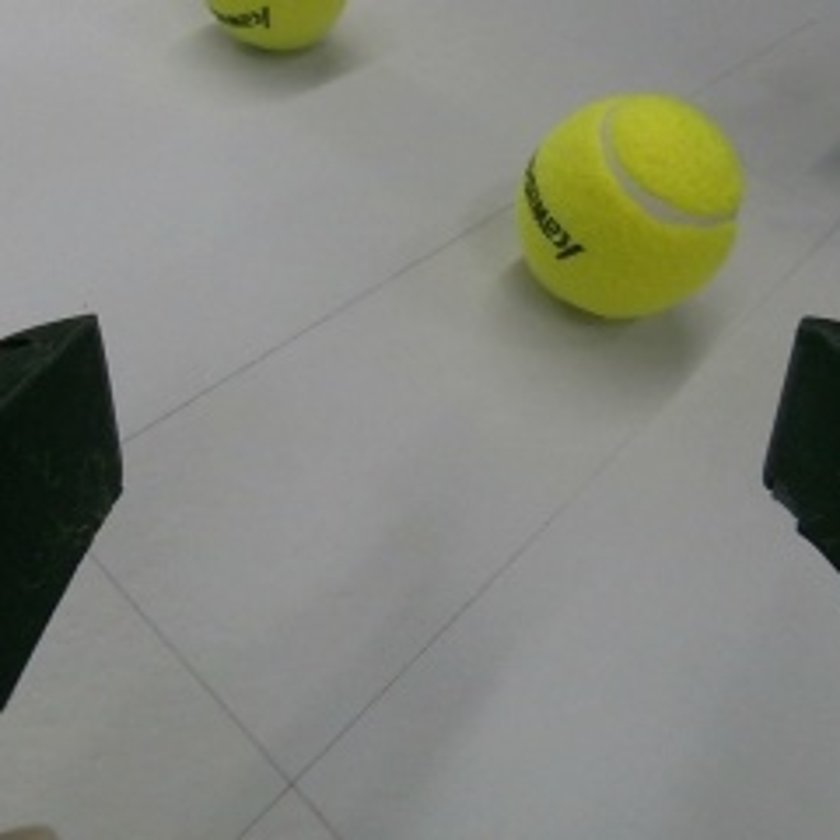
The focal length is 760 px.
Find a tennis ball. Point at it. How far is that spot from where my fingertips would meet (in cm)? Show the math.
Where the fingertips would meet: at (428, 387), depth ~ 10.8 cm
Tennis ball: at (635, 180), depth ~ 20.6 cm
Ahead = object depth - fingertip depth = 20.6 - 10.8 = 9.8 cm
Right of the fingertips ~ 6.0 cm
Down from the fingertips ~ -6.0 cm
Straight-line distance = sqrt(ahead**2 + right**2 + down**2) = sqrt(9.8**2 + 6.0**2 + (-6.0)**2) = 13.0 cm
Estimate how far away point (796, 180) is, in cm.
32.8
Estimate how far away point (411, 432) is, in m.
0.210
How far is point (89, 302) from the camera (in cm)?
22.6
